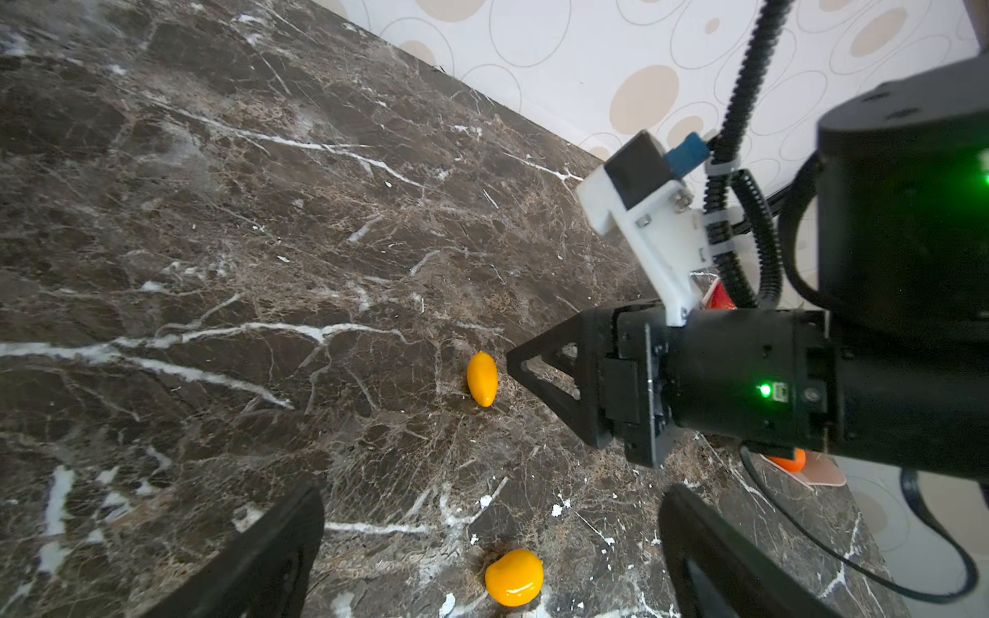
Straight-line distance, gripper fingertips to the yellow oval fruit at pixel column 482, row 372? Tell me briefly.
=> Looks like 168 millimeters.
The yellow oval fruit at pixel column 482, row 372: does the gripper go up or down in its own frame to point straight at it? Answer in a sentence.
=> Go down.
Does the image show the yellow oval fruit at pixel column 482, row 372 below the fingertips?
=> No.
